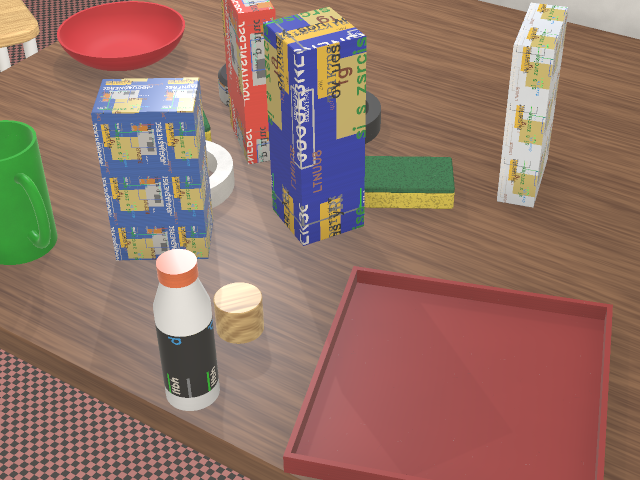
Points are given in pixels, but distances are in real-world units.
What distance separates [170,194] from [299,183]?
118mm

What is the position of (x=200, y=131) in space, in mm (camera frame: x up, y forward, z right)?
(97, 930, -107)

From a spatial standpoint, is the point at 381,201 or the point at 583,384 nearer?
the point at 583,384

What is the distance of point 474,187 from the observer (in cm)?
106.7

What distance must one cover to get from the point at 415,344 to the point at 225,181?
0.284m

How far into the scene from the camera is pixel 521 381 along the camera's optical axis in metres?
0.841

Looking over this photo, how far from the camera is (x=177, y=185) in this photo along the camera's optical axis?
927 mm

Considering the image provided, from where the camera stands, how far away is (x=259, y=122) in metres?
1.080

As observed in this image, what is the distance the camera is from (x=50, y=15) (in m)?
3.327

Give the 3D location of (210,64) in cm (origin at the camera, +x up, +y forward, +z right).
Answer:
(21.8, 128.8, -13.6)

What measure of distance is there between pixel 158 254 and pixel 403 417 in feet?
0.981

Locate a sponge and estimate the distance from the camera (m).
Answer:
(409, 182), 1.031 m

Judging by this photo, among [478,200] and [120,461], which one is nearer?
[478,200]

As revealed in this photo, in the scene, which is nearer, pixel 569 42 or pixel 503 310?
pixel 503 310

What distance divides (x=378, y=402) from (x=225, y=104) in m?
0.496

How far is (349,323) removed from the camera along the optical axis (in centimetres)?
90.0

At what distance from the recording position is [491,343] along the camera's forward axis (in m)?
0.877

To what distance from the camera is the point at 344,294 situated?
2.979ft
